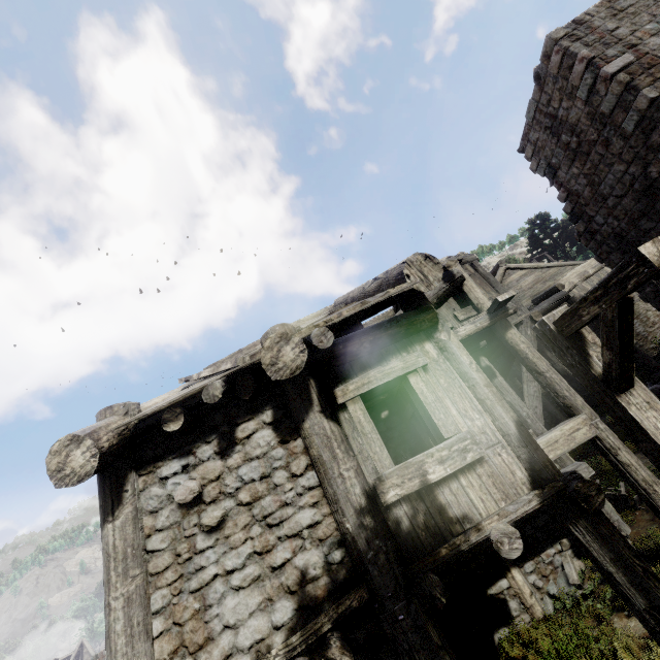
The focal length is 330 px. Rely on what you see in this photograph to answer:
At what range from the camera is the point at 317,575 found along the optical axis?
3.51 meters

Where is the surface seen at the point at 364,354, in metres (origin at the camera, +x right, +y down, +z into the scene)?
(0.50, 0.35, 4.81)

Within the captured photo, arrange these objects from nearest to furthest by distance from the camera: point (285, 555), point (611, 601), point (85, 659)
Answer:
point (285, 555) < point (611, 601) < point (85, 659)

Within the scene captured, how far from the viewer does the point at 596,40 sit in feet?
30.1

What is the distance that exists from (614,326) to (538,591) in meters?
7.37

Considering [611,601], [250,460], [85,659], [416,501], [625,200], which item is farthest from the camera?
[85,659]

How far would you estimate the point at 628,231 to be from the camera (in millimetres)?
11023

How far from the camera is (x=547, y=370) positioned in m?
6.87

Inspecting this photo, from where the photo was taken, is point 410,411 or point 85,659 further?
point 85,659

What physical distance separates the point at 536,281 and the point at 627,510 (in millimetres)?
14129

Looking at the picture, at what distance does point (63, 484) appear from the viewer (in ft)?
11.6

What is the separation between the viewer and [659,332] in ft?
55.0

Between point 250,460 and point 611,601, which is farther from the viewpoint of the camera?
point 611,601

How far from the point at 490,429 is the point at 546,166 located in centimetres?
1287

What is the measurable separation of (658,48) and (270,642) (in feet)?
48.5

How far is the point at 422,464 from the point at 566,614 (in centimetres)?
568

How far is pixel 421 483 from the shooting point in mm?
3871

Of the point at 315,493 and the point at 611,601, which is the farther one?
the point at 611,601

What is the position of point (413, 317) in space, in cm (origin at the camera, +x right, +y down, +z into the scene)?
(123, -19, 487)

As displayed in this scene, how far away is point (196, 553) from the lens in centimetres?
373

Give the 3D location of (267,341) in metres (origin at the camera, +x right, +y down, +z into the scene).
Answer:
(-0.74, 0.14, 3.93)

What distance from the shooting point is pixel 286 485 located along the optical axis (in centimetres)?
398

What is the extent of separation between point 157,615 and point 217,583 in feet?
2.17
